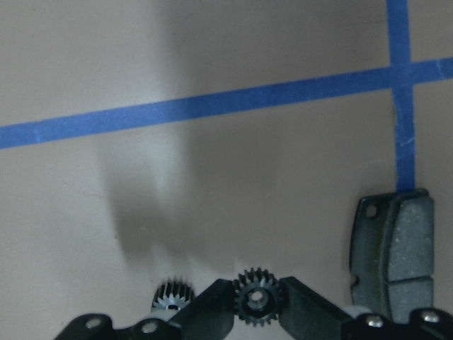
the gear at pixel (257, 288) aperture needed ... 1.8 centimeters
